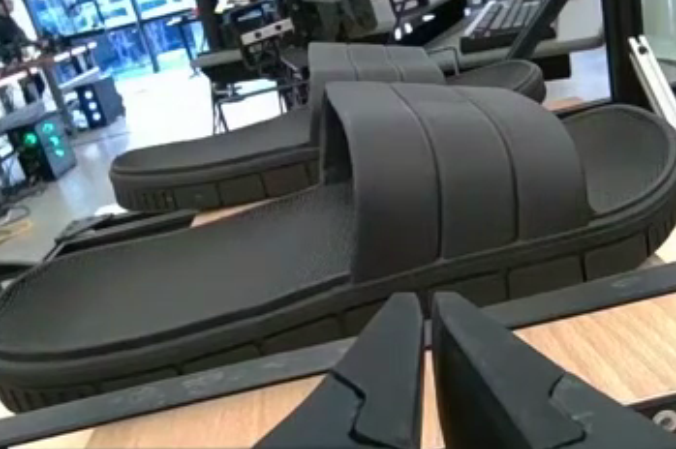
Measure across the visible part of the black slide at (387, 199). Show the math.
Actual size: about 27.1 cm
Endpoints: (10, 286), (675, 134)
Size in pixels = sqrt((675 - 10)^2 + (286 - 134)^2) = 682 px
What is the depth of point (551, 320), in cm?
16.8
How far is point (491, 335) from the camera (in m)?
0.085
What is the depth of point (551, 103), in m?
0.903
